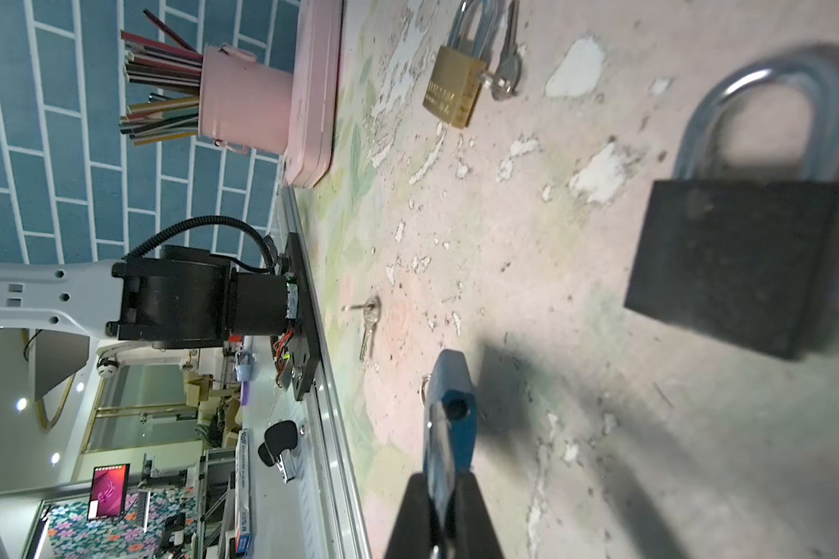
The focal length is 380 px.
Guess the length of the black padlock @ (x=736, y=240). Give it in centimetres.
5.5
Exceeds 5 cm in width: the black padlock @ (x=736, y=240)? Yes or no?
no
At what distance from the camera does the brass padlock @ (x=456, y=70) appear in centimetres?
16.3
